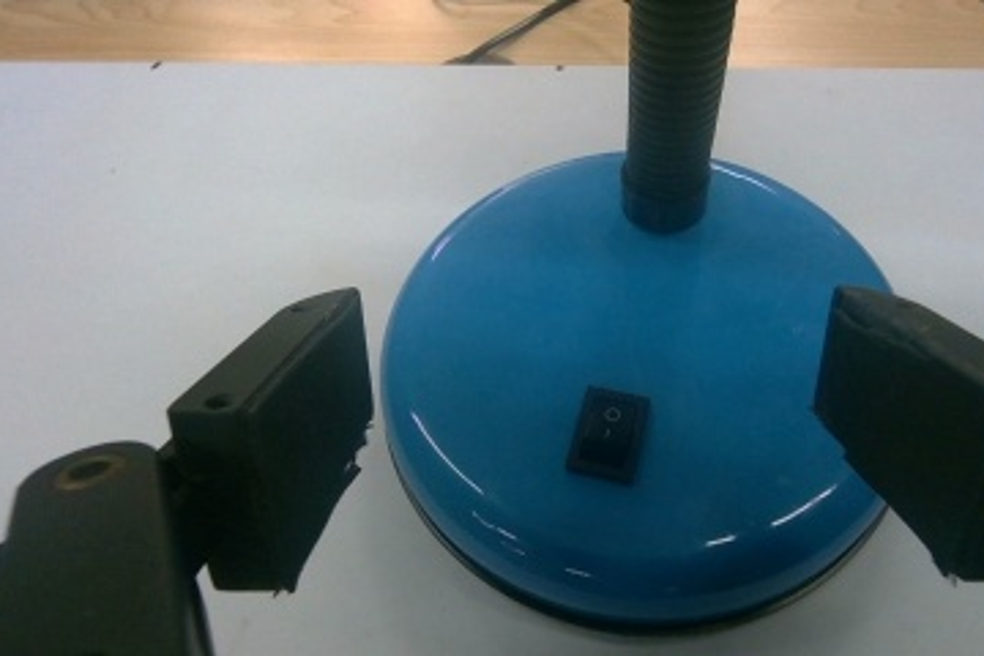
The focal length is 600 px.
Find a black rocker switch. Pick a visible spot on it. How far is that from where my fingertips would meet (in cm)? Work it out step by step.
Where the fingertips would meet: pixel (597, 373), depth ≈ 11.2 cm
Black rocker switch: pixel (608, 435), depth ≈ 13.4 cm
Forward = object depth - fingertip depth = 13.4 - 11.2 = 2.2 cm
Right of the fingertips ≈ 0.4 cm
Down from the fingertips ≈ 1.6 cm
Total distance = √(forward² + right² + down²) = √(2.2² + 0.4² + 1.6²) = 2.7 cm
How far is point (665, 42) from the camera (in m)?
0.13
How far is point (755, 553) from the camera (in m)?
0.12
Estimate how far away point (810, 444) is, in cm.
13.3
